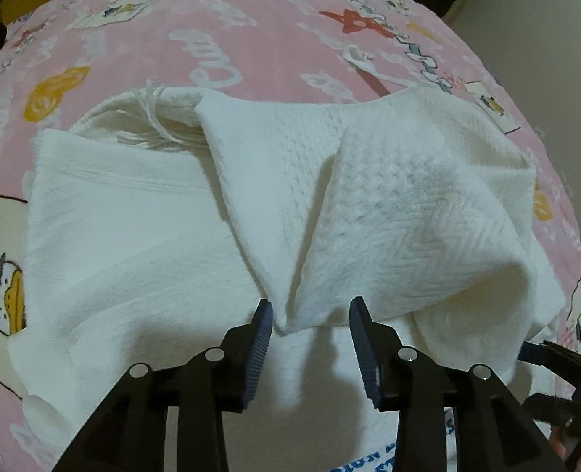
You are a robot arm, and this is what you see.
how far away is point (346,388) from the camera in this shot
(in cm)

around 14.0 centimetres

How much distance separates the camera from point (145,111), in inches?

around 6.2 inches

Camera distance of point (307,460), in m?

around 0.117 metres

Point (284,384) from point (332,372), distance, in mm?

around 31 millimetres

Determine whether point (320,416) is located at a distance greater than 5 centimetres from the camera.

yes

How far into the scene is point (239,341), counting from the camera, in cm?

around 8.7 centimetres

